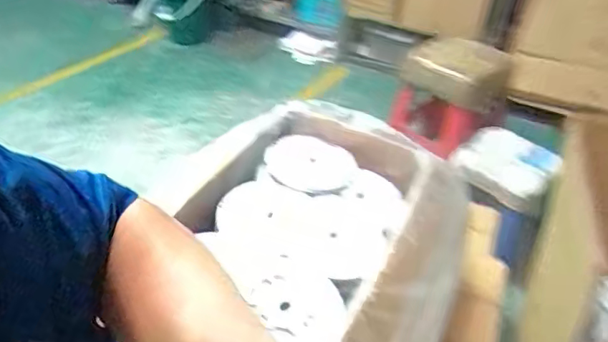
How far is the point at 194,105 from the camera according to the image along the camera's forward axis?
7.863 ft

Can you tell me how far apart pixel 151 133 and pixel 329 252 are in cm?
183.6

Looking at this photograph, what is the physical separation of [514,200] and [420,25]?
1.181 m

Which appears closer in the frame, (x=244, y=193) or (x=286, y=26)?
(x=244, y=193)

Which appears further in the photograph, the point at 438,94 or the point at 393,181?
the point at 438,94

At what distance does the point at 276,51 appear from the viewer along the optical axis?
111.30 inches

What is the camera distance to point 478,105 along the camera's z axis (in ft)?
5.852

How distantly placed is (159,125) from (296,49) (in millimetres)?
870

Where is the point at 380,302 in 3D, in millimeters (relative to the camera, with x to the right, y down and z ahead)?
(84, 144, 578)

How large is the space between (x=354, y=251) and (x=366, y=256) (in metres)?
0.019

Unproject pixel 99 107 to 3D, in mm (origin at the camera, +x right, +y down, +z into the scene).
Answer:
(-952, -294, 2460)

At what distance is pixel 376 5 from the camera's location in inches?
96.94

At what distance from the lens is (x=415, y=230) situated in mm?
704

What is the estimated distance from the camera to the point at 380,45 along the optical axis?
98.91 inches

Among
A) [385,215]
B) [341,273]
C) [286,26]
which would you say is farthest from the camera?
[286,26]

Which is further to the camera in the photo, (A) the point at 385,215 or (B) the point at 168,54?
(B) the point at 168,54

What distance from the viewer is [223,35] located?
2.789m

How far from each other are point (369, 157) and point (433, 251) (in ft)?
0.755

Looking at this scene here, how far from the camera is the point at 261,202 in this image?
747 millimetres

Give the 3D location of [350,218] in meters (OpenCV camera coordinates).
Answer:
(0.065, 0.066, 0.738)

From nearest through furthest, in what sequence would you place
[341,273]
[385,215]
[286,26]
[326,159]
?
[341,273]
[385,215]
[326,159]
[286,26]

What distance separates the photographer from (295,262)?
677 mm

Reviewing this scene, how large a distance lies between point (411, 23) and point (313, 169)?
5.911 ft
